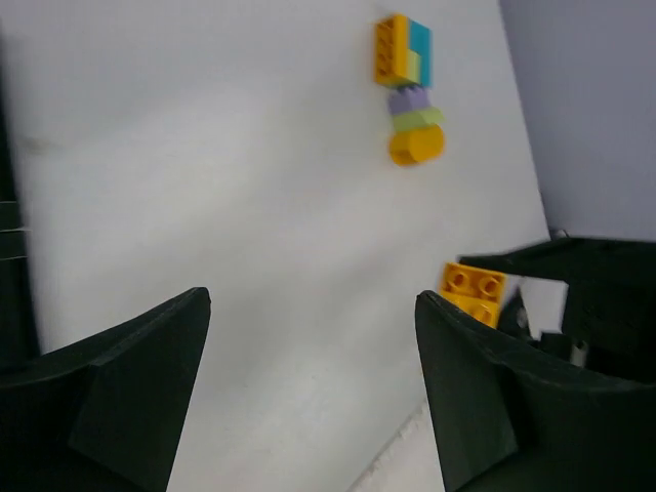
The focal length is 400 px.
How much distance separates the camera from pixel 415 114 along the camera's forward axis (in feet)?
1.404

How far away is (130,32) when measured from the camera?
287 mm

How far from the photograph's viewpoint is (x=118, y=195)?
289 millimetres

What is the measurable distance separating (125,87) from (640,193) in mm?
723

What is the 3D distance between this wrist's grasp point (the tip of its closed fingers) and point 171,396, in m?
0.057

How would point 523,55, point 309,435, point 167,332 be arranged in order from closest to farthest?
1. point 167,332
2. point 309,435
3. point 523,55

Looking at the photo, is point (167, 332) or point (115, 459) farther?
point (167, 332)

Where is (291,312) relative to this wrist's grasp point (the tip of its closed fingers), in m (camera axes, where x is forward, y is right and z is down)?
(0.237, -0.026, 0.041)

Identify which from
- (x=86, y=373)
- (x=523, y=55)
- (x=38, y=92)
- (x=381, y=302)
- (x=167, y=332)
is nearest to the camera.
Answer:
(x=86, y=373)

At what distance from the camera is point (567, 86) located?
61.0 cm

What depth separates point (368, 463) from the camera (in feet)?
1.520

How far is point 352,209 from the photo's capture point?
1.394 feet

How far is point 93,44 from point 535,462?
33.6 cm

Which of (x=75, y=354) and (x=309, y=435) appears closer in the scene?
(x=75, y=354)

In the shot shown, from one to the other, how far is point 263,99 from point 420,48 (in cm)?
19.5

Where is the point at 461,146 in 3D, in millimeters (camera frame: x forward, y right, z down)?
(537, 185, -143)

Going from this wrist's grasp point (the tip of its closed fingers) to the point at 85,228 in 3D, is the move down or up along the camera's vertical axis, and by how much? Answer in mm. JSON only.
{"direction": "up", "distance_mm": 34}

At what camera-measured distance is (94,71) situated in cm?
27.5

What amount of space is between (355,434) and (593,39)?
62.0cm

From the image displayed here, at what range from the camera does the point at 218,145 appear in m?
0.332

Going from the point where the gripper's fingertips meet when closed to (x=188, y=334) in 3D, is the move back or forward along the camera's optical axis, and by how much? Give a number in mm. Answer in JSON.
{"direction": "back", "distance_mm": 22}

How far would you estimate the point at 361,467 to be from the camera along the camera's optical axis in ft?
1.497

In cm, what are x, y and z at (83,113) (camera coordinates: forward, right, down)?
(27.2, -16.5, -9.5)

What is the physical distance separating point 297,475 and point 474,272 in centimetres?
30.8

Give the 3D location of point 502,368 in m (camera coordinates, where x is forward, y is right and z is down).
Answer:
(0.077, 0.035, 0.023)

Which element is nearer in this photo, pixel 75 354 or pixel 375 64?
pixel 75 354

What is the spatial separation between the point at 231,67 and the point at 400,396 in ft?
1.326
